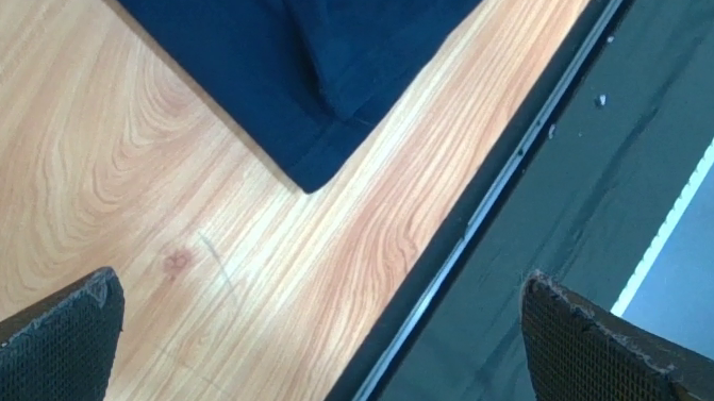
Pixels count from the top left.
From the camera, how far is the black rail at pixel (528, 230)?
Roughly 43 centimetres from the viewpoint.
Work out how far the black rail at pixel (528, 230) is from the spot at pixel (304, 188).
My estimate is 15 centimetres.
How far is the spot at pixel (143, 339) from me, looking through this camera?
Somewhere near 34 centimetres.
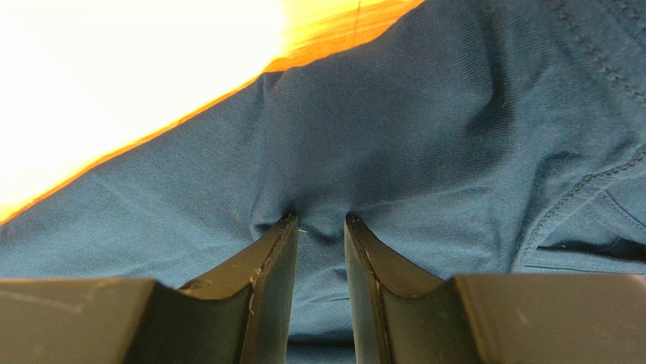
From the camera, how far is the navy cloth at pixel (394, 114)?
Roughly 11 centimetres from the viewpoint.
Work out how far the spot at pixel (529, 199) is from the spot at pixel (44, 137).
My estimate is 20 centimetres.
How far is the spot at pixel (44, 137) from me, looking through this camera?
Somewhere near 13 centimetres.
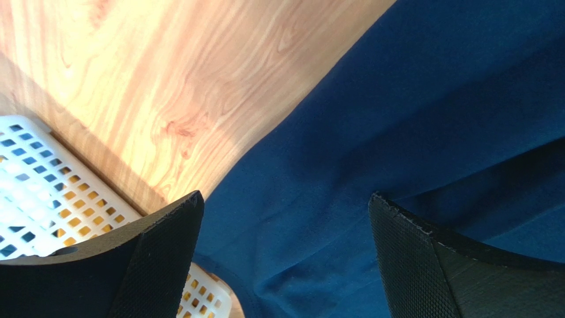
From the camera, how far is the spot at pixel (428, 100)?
Roughly 11 centimetres from the viewpoint.
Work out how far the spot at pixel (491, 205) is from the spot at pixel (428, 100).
My estimate is 6 centimetres.
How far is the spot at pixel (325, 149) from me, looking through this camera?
Somewhere near 14 centimetres.
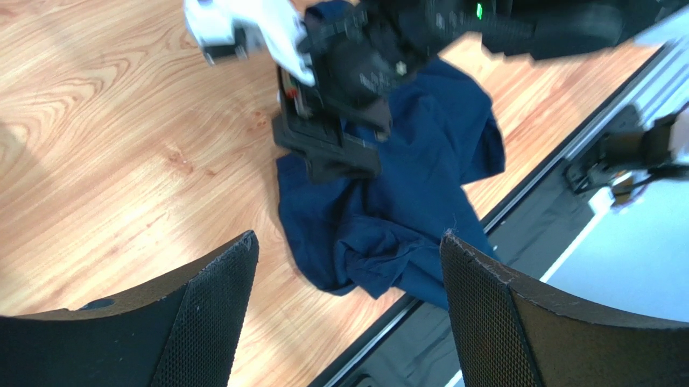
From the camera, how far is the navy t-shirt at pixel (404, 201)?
Roughly 39 centimetres from the viewpoint.
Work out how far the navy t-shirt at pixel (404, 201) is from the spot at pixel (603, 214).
My estimate is 40 centimetres.
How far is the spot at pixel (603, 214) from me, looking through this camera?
Somewhere near 57 centimetres.
